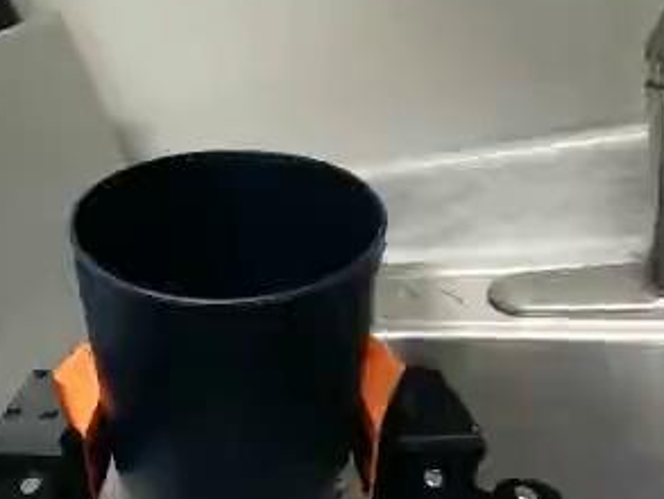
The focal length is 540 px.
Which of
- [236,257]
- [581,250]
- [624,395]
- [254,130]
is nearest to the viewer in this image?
[236,257]

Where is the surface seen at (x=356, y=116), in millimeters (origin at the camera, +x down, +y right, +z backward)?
(-128, 21, -539)

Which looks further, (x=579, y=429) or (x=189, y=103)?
(x=189, y=103)

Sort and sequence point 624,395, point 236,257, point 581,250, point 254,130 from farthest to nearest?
point 254,130 > point 581,250 > point 624,395 > point 236,257

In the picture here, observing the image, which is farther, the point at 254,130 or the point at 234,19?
the point at 254,130

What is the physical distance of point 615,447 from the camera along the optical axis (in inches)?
17.87

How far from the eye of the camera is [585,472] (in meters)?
0.47

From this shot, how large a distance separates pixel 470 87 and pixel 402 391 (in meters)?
0.41

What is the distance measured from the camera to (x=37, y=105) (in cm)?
45.3

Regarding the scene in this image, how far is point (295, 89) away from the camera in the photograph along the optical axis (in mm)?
539

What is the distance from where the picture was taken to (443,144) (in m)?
0.53

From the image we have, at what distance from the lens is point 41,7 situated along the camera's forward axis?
559 millimetres

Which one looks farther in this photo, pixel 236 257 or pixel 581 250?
pixel 581 250

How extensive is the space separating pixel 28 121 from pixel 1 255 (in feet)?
0.41

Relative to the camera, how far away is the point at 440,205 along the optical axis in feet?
1.77

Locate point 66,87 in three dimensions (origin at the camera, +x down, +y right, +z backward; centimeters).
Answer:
(-15.7, -25.5, -48.6)

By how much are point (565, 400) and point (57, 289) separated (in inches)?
17.17

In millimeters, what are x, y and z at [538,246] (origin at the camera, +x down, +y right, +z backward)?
(-3, 178, -527)

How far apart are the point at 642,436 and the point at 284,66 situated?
42.3cm

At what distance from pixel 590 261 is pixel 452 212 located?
118mm

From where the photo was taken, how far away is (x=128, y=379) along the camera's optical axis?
3.81 inches

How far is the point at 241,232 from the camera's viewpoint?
162 millimetres

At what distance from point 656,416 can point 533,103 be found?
257 mm
